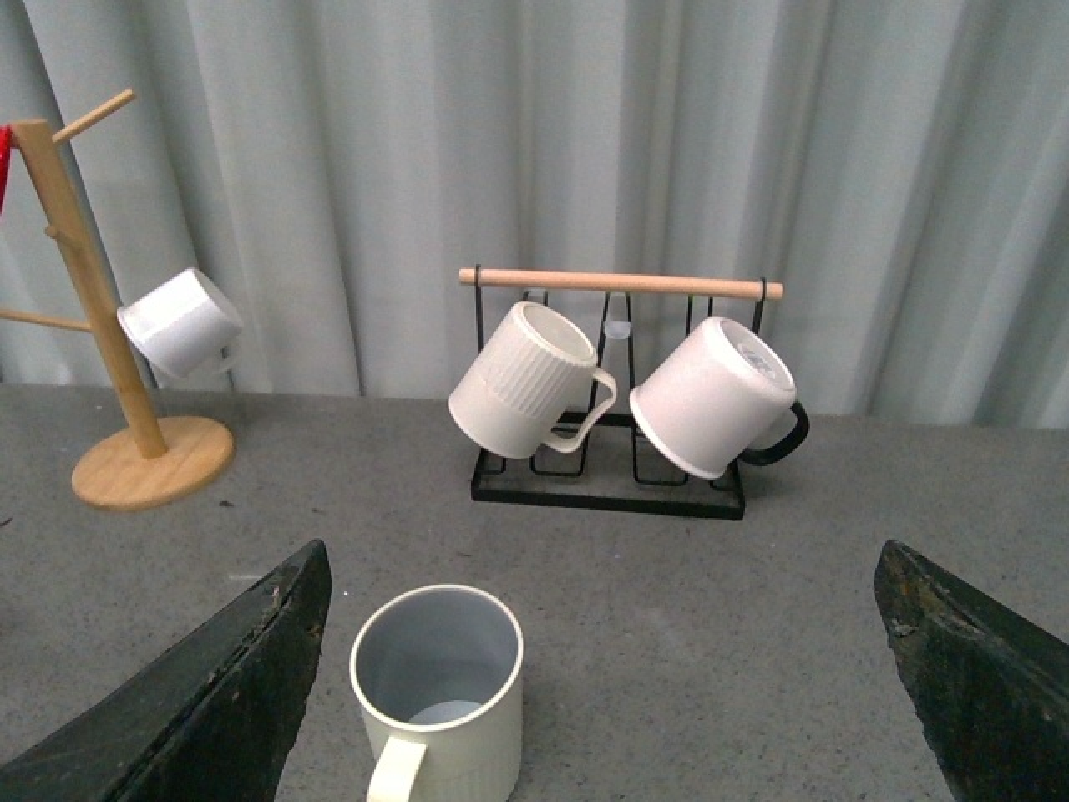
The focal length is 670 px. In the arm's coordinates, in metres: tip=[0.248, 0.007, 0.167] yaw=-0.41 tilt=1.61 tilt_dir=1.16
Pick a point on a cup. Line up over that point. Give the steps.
Cup: pixel (438, 689)
Where the gripper would land: below the picture
Offset right in the picture: about -0.072 m
Offset up in the picture: about 0.188 m
Picture right, in the arm's axes = (cos(yaw), sin(yaw)) = (cos(-0.41), sin(-0.41)) = (0.917, -0.399)
Picture up, in the arm's axes = (-sin(yaw), cos(yaw)) = (0.399, 0.917)
Move = offset right * picture right + offset up * picture up = -0.072 * (0.917, -0.399) + 0.188 * (0.399, 0.917) = (0.009, 0.201) m
Target = tip + move = (0.248, 0.007) + (0.009, 0.201) = (0.257, 0.208) m
Length of the move = sqrt(0.009^2 + 0.201^2) = 0.201 m
Already lined up (within 0.02 m)? 0.201 >= 0.02, so no
